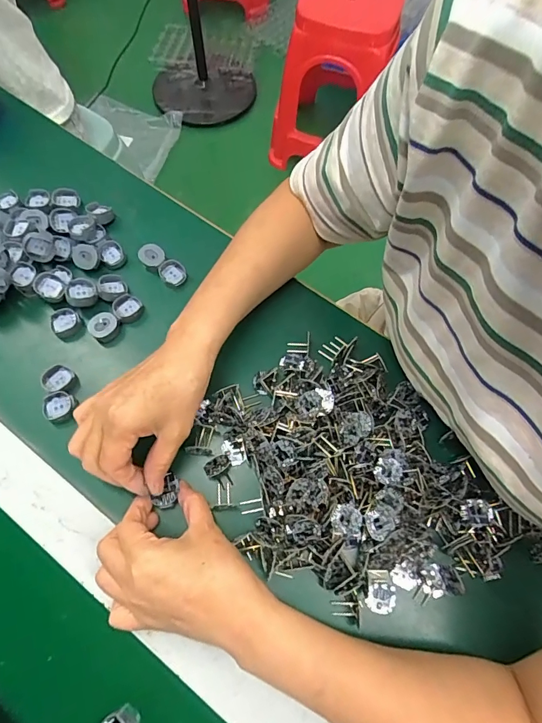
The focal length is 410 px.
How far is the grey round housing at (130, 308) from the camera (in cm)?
42.4
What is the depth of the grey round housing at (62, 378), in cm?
39.3
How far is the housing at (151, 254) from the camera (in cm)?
44.4
